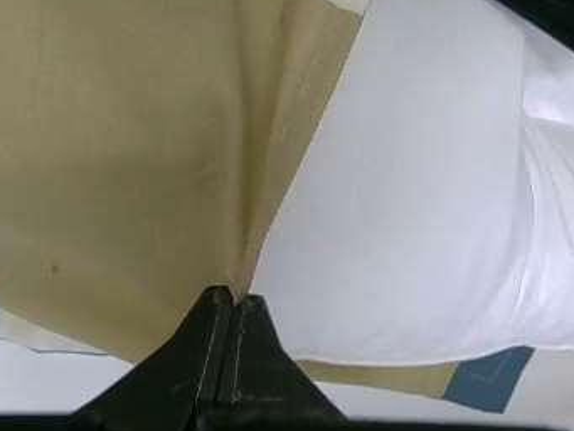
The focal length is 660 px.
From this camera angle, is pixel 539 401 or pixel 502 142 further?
pixel 539 401

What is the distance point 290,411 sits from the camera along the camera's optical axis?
7.9 centimetres

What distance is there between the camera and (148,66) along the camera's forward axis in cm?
21.2

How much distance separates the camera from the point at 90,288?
0.752ft

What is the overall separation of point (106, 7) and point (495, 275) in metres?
0.17

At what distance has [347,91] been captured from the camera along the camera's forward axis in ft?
0.74

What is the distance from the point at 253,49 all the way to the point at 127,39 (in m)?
0.04

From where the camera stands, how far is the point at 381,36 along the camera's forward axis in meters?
0.22

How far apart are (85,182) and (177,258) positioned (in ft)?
0.13

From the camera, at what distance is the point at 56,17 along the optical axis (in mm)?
206

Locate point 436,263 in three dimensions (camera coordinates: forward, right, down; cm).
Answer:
(25.2, 5.7, 1.8)

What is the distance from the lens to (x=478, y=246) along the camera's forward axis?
0.833ft

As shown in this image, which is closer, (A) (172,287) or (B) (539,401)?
(A) (172,287)

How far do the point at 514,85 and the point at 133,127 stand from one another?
13.5cm

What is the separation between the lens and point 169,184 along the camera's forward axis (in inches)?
8.73

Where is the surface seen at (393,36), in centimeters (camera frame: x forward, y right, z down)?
(22.3, 3.5, -6.0)

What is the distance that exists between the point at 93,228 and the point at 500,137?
150 millimetres

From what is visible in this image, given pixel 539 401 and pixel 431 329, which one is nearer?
pixel 431 329

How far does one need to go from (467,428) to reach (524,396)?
453 mm

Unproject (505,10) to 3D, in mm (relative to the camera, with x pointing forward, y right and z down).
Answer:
(231, 75, -70)

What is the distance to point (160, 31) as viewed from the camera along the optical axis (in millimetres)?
209
